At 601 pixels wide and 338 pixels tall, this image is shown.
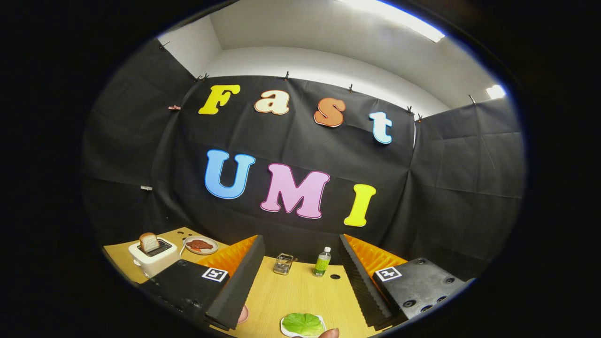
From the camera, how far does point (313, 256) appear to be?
2.656 feet

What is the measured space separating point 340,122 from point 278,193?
0.62 metres

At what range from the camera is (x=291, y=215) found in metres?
0.82

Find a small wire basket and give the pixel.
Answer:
[283,264]

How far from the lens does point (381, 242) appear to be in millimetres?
868

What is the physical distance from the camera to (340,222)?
2.758ft

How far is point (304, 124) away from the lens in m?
0.87

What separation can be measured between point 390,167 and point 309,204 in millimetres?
591

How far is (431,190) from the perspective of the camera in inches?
28.98

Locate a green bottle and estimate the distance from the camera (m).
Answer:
(322, 262), 0.599 m

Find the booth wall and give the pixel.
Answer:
(460, 178)

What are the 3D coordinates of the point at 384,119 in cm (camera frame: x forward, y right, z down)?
(92.7, 56.7, -45.5)

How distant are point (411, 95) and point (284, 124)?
1423mm

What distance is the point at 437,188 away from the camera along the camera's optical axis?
0.70 m

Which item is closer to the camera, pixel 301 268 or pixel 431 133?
pixel 301 268

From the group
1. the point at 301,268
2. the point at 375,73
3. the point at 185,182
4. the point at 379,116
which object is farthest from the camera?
the point at 375,73

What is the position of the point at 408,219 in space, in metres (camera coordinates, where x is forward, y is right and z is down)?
(0.830, 0.700, 0.348)

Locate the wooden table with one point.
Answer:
(291, 295)

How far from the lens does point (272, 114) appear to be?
0.86 m

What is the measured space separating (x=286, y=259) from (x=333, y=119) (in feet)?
3.12

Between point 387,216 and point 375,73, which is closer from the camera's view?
point 387,216
